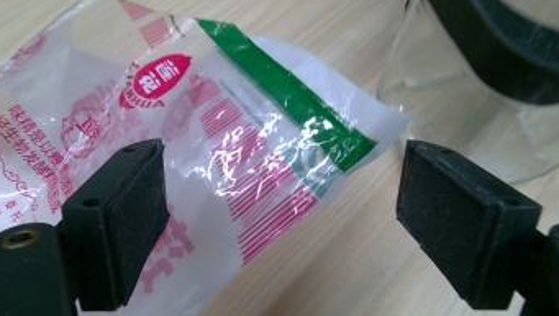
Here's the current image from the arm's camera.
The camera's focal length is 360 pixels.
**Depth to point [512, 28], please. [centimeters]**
10.4 centimeters

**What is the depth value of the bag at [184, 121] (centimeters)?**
11.6 centimeters

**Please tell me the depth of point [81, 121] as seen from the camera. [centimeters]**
12.3 centimeters

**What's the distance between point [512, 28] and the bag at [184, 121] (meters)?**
0.101 meters

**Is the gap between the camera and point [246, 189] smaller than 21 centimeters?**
yes

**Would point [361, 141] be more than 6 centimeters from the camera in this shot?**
yes

